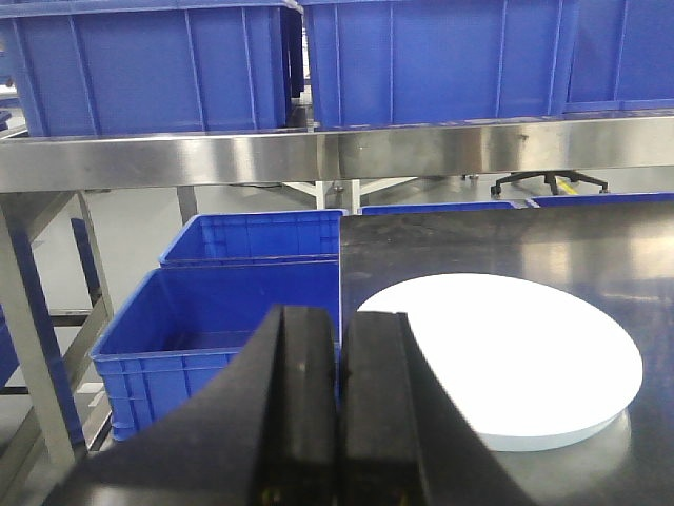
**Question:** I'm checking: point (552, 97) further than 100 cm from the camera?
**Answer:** No.

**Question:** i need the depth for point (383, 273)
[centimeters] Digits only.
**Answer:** 50.2

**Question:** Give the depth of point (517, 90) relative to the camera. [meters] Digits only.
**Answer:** 0.664

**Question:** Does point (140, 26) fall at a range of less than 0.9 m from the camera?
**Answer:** Yes.

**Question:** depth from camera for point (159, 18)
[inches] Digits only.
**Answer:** 24.3

